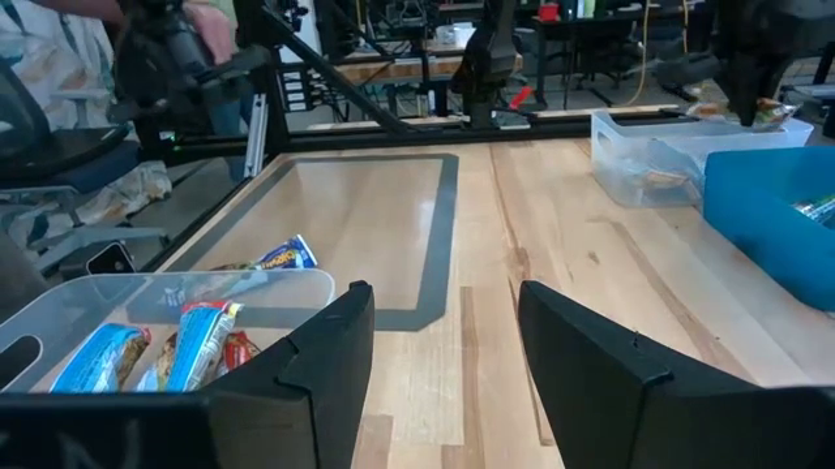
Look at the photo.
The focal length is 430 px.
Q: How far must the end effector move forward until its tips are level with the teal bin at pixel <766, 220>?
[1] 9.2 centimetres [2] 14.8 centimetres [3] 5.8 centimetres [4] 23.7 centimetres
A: [4]
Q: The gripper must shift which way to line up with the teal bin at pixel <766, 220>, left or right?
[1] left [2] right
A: [2]
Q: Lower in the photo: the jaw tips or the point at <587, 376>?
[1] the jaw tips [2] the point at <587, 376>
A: [2]
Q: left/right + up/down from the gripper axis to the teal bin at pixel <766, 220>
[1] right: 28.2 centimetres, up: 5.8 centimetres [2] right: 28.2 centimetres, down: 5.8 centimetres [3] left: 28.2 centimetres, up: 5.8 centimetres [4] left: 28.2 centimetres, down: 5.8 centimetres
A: [2]
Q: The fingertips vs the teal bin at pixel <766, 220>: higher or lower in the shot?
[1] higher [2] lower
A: [2]
